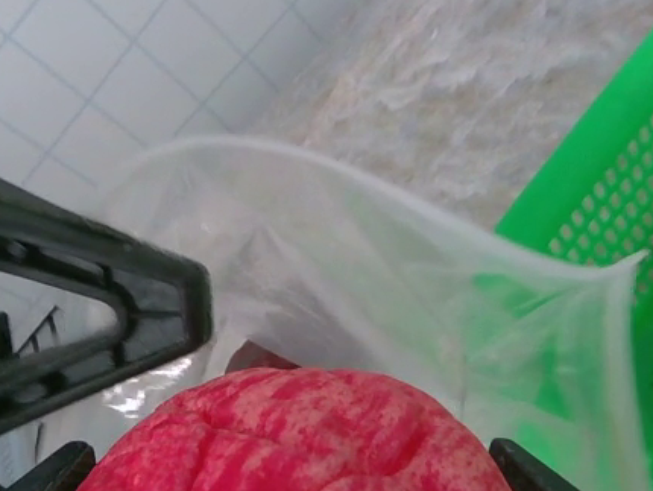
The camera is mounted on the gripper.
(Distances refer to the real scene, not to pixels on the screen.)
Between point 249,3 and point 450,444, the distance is fifty-nine centimetres.
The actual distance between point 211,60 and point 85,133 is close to fifteen centimetres.
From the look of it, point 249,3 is fifty-nine centimetres from the camera.
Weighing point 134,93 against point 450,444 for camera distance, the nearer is point 450,444.
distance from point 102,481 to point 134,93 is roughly fifty-six centimetres
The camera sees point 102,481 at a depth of seven centimetres.
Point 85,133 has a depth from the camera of fifty-six centimetres.
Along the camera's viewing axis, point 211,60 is sixty centimetres out.
